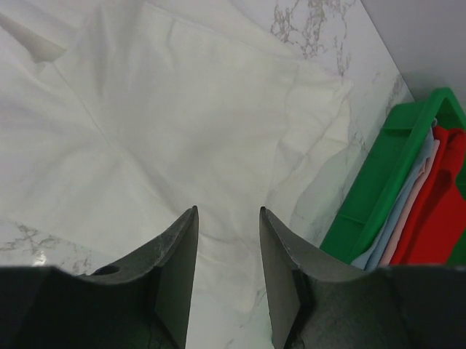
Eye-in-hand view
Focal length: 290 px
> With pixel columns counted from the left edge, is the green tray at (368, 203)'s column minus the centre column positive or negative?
Positive
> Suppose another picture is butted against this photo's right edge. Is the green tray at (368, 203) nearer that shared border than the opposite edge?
Yes
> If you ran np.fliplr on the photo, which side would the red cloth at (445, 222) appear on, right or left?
Left
